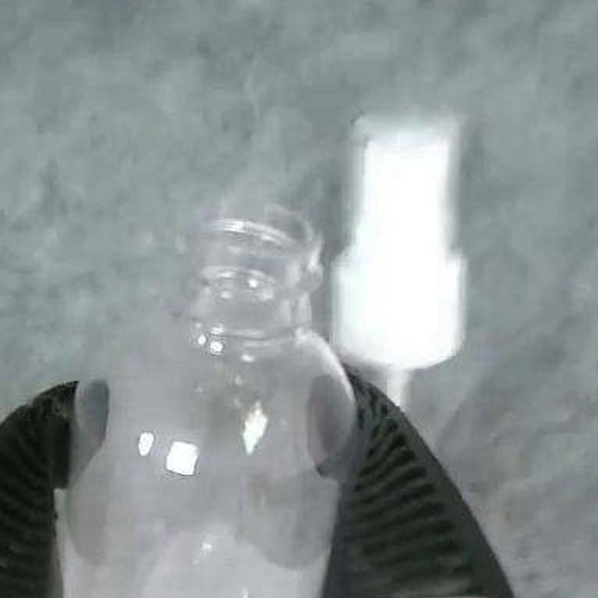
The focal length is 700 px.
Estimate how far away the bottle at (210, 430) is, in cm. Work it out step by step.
Real span ~ 4.5 cm
Opposite edges: (72, 430), (355, 430)
Span in the image = 355 - 72 = 283 px
Distance from the camera = focal length * real span / span in the image = 700 * 4.5 / 283 = 11.1 cm
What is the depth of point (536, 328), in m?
0.142
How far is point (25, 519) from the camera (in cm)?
9.5
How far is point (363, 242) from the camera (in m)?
0.132
